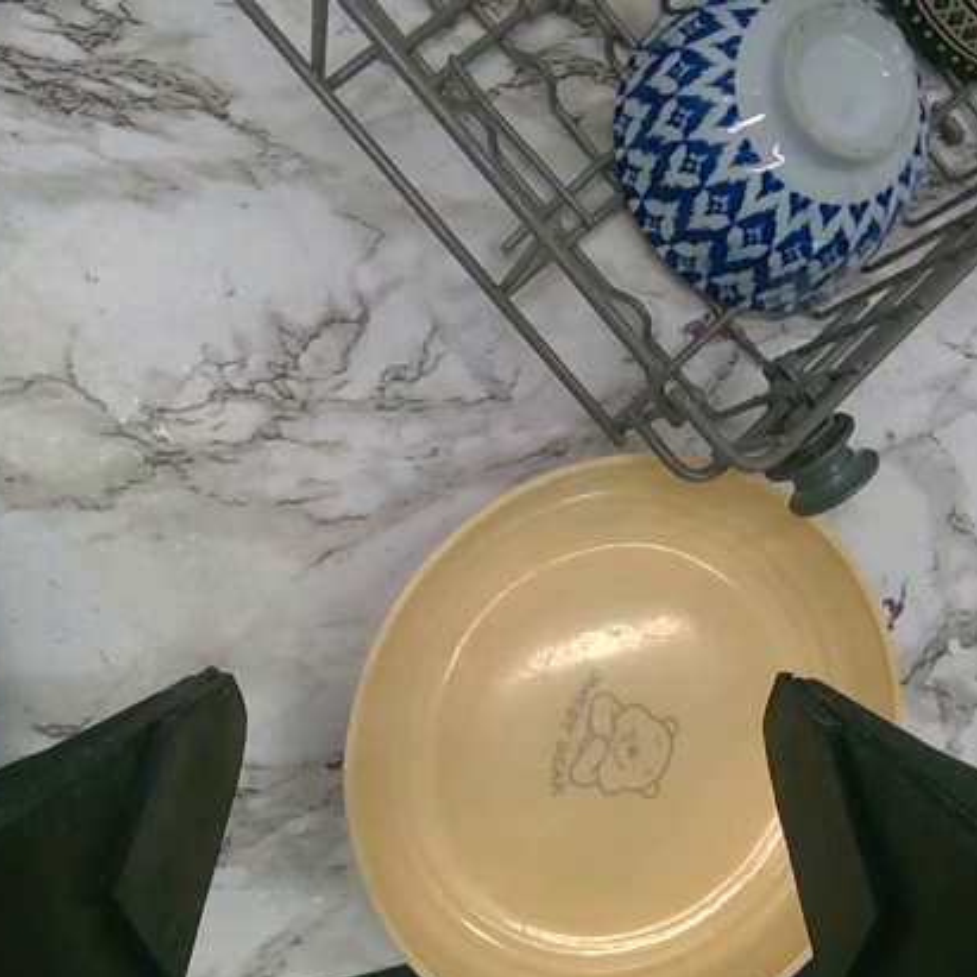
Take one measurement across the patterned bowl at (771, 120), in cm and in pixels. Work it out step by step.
Real size: about 10.4 cm
Opposite edges: (616, 155), (923, 155)
Size in pixels = 923 - 616 = 307 px
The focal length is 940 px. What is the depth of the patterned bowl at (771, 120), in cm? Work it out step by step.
Depth = focal length * real size / size in pixels = 940 * 10.4 / 307 = 31.8 cm
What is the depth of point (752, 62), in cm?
29.1
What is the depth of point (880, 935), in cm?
10.5
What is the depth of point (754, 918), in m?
0.34
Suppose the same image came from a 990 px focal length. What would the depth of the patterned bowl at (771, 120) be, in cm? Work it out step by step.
Depth = focal length * real size / size in pixels = 990 * 10.4 / 307 = 33.5 cm
